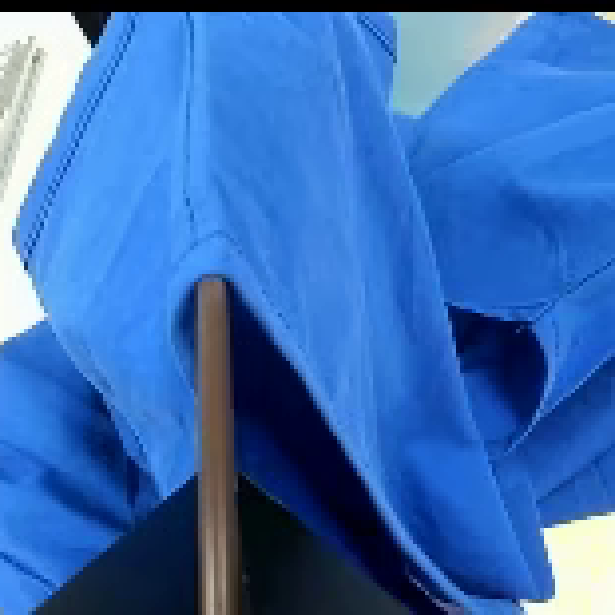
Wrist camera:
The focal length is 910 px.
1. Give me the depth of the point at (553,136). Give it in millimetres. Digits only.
354
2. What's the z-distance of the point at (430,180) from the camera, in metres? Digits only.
0.364
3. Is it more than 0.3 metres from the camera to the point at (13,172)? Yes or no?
yes
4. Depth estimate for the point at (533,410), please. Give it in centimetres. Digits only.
32.7
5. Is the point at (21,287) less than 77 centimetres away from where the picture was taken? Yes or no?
yes
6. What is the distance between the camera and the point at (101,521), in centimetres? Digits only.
37.3
